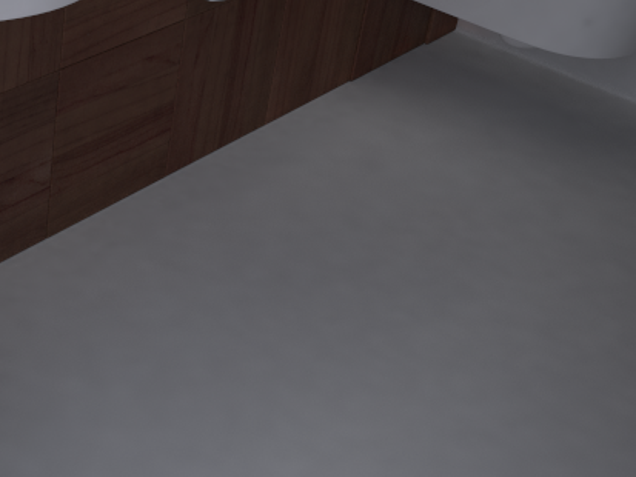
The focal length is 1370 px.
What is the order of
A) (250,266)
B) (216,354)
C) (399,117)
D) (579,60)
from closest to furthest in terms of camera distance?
(216,354), (250,266), (399,117), (579,60)

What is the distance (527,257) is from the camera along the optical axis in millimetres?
2490

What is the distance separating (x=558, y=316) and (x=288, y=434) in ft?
1.99

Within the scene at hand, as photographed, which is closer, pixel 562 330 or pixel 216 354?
pixel 216 354

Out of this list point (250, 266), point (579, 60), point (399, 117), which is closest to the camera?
point (250, 266)

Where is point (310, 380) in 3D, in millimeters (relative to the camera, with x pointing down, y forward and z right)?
(216, 2077, -13)

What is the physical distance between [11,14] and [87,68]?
83cm

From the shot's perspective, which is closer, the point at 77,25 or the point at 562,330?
the point at 77,25

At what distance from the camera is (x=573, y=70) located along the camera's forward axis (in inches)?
126

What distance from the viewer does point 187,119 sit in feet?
8.15

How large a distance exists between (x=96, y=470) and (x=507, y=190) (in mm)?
1163

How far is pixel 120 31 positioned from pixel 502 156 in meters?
0.94

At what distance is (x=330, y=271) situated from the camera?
2.34 metres

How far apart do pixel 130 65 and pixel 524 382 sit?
817mm

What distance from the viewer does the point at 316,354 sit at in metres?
2.14

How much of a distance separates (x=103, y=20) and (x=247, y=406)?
653 millimetres

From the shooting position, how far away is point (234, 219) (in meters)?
2.43

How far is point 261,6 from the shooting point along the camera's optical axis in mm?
2532

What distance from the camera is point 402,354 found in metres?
2.18

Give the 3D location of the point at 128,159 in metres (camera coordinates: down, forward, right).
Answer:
(-0.14, 2.37, -0.33)

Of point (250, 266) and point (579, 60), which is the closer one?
point (250, 266)

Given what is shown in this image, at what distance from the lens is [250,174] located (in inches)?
101

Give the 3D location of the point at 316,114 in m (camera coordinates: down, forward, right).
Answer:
(-0.25, 2.82, 0.00)
